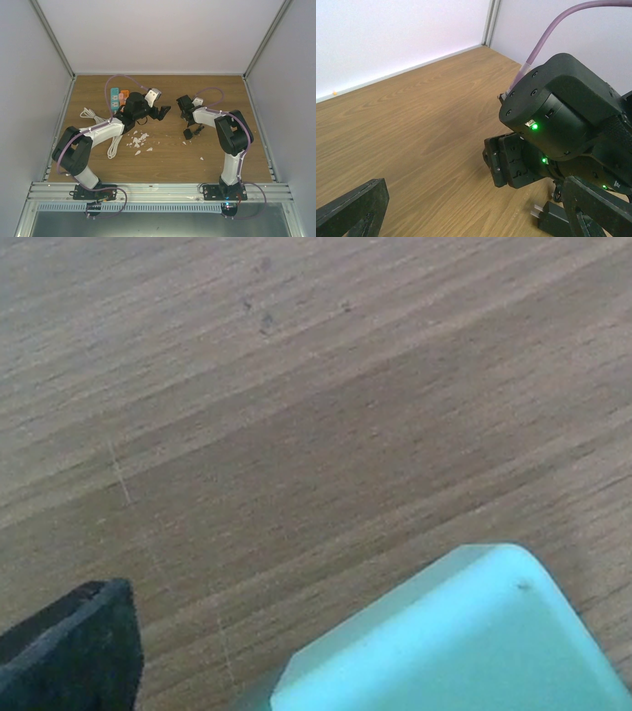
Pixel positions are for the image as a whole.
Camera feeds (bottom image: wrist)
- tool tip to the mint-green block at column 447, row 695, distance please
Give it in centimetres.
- about 2.5 centimeters
